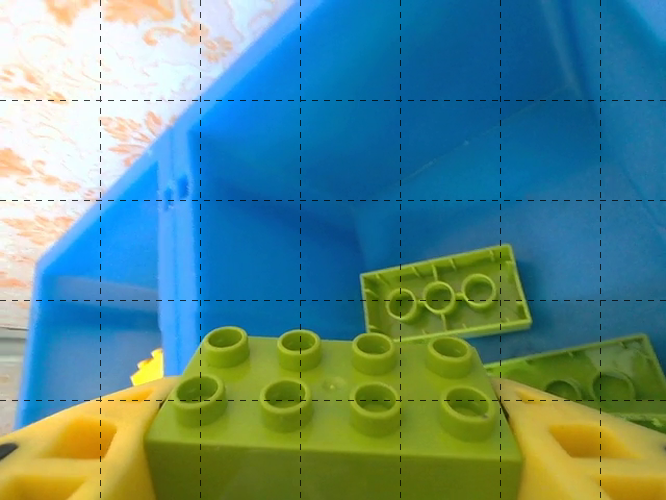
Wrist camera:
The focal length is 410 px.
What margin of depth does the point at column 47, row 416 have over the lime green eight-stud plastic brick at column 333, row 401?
About 14.0 centimetres.

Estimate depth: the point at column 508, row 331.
About 17.2 centimetres.

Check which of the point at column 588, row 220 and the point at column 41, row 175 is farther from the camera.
The point at column 41, row 175.

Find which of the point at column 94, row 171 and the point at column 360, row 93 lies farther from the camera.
The point at column 94, row 171.

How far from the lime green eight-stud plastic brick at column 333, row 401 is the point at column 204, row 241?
About 9.2 centimetres.

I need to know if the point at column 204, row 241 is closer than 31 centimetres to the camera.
Yes.

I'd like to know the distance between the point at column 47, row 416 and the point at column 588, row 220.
About 28.0 centimetres.

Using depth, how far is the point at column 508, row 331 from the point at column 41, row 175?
About 26.1 centimetres.

